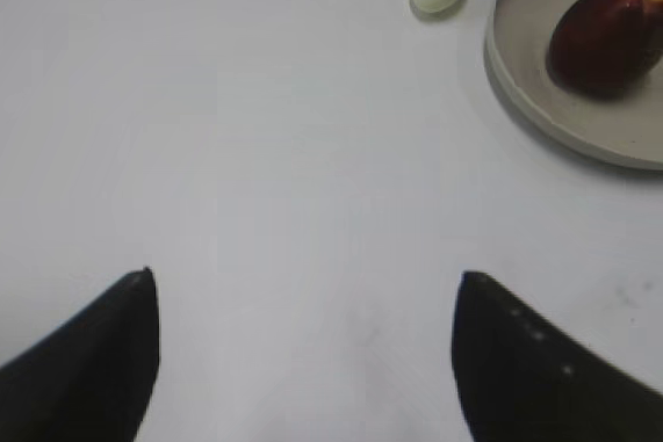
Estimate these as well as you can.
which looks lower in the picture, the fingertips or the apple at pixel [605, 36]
the fingertips

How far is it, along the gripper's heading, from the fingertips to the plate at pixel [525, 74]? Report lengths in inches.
about 12.9 in

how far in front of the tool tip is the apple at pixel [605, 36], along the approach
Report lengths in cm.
about 29.0 cm

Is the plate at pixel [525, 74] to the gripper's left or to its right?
right

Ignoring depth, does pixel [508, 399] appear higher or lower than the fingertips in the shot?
lower

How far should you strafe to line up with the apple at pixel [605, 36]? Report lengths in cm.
right by 20.4 cm

